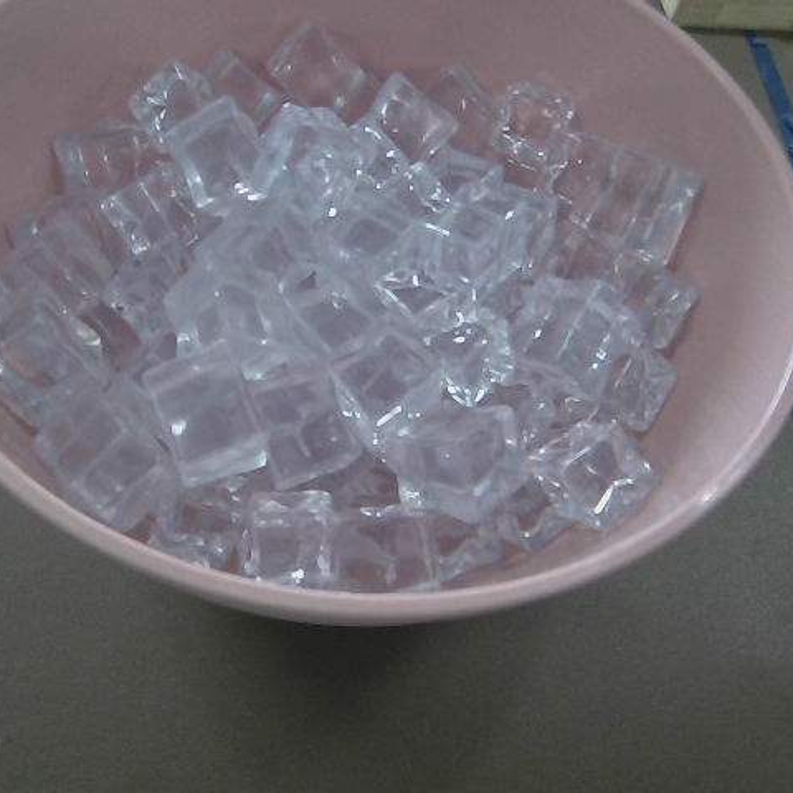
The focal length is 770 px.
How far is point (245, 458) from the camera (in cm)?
17.9
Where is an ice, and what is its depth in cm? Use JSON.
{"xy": [405, 114], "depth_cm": 23.6}
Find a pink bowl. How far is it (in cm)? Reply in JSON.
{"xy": [33, 70], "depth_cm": 20.8}
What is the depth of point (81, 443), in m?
0.173
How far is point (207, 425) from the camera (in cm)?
17.9
